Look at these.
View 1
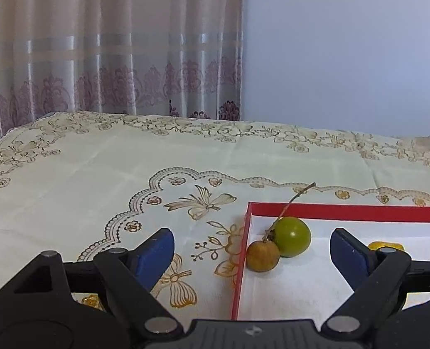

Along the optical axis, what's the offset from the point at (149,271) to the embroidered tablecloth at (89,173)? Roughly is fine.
about 0.30 meters

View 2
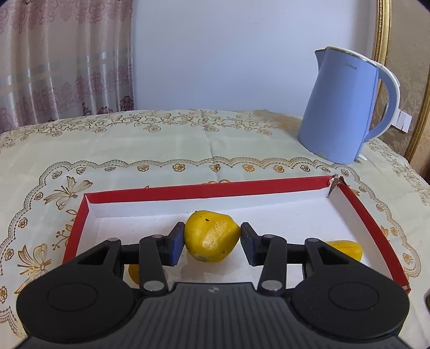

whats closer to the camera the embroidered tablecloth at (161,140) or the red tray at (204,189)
the red tray

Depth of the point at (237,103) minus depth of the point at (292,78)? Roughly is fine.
about 0.15 meters

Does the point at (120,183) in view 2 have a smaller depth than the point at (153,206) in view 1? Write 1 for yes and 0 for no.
1

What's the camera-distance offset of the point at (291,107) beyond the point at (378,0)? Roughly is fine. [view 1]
about 0.36 meters

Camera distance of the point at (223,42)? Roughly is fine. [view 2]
about 0.85 meters

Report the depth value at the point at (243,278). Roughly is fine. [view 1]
about 0.24 meters

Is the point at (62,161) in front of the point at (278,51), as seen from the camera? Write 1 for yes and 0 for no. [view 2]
1

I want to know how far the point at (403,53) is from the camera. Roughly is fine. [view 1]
about 0.90 meters

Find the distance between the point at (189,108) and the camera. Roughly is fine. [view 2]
about 1.10 meters

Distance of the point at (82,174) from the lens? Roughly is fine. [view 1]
about 0.40 meters

